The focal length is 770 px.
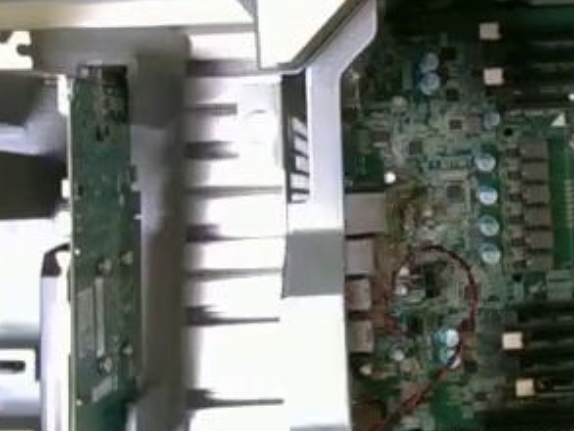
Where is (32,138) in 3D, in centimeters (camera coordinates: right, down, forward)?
(-12.1, -3.8, 38.7)

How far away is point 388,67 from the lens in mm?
350

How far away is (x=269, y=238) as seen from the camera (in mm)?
377

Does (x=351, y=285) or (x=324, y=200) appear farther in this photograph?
(x=351, y=285)

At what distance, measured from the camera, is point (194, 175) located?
0.382 meters

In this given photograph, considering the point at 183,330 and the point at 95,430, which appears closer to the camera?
the point at 95,430

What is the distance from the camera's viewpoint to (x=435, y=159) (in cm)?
34.7

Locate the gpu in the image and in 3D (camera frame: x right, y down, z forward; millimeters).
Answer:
(100, 255), at (-74, 16, 325)

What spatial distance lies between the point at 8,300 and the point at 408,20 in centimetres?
23.2

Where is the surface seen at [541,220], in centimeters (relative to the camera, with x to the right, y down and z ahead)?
(11.4, 0.2, 33.5)

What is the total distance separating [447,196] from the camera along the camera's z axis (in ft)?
1.139

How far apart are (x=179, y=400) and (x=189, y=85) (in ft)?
0.498

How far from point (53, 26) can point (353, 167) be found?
0.166 meters

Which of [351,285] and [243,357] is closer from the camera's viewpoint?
[351,285]

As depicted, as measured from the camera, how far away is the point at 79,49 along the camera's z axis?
385mm

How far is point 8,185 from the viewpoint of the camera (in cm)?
34.0

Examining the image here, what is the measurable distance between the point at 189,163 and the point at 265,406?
122mm

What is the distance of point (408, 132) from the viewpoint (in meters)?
0.349
